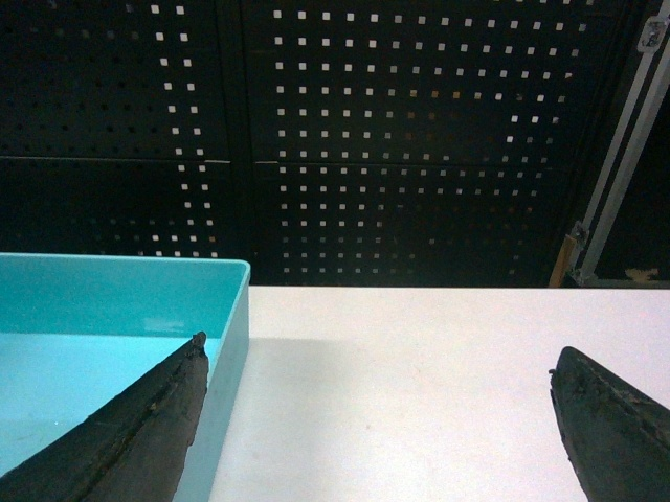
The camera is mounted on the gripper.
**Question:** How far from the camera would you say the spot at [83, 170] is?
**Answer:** 75.0 centimetres

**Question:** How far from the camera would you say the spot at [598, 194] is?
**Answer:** 80.1 centimetres

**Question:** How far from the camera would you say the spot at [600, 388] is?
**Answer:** 8.2 centimetres

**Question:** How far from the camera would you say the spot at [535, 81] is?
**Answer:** 69.8 centimetres

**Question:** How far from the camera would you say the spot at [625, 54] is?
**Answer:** 68.0 centimetres

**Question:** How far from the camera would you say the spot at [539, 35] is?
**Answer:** 66.2 centimetres

